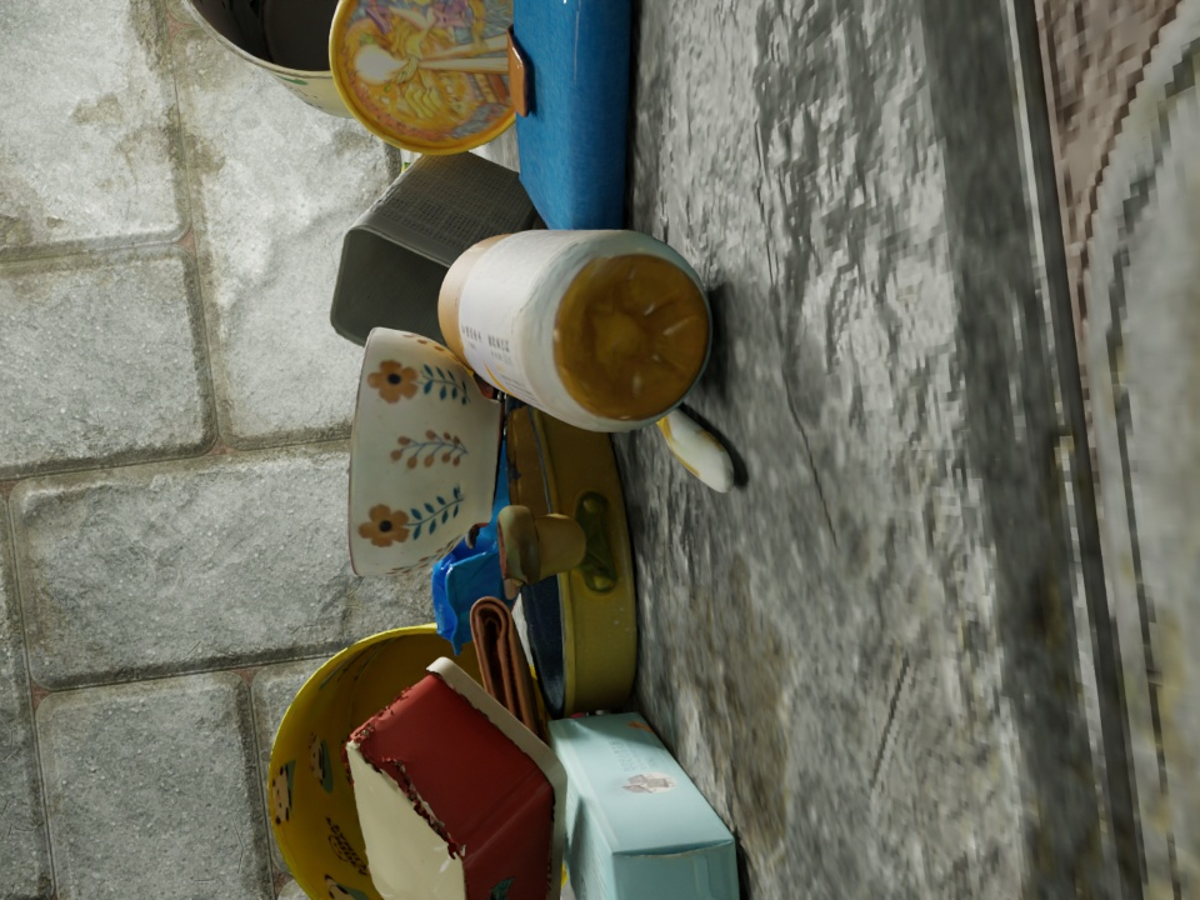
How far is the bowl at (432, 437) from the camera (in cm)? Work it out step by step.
Edge pixels: (400, 330), (383, 576)
True span: about 11.2 cm
Span in the image = sqrt((400 - 383)^2 + (576 - 330)^2) = 247 px
Focal length: about 1150 px
Distance = focal length * true span / span in the image = 1150 * 11.2 / 247 = 52.1 cm
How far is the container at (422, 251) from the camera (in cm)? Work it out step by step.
Edge pixels: (500, 164), (346, 339)
True span: about 14.1 cm
Span in the image = sqrt((500 - 346)^2 + (339 - 164)^2) = 233 px
Distance = focal length * true span / span in the image = 1150 * 14.1 / 233 = 69.6 cm
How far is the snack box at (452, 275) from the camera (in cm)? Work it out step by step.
Edge pixels: (424, 155), (472, 376)
True span: about 17.0 cm
Span in the image = sqrt((472 - 424)^2 + (376 - 155)^2) = 226 px
Distance = focal length * true span / span in the image = 1150 * 17.0 / 226 = 86.5 cm
